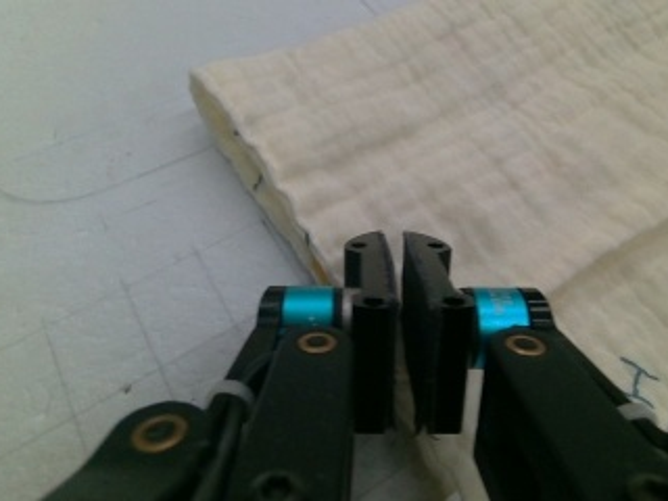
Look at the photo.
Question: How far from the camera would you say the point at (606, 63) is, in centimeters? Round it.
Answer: Around 16 centimeters.

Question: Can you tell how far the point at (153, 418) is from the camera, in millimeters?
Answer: Around 58 millimeters.

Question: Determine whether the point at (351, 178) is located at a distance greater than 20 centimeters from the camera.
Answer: No.

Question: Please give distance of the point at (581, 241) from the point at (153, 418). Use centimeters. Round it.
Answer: Around 10 centimeters.

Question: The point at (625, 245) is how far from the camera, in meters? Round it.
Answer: Around 0.11 meters.

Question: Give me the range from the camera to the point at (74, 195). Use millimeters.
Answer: Around 130 millimeters.

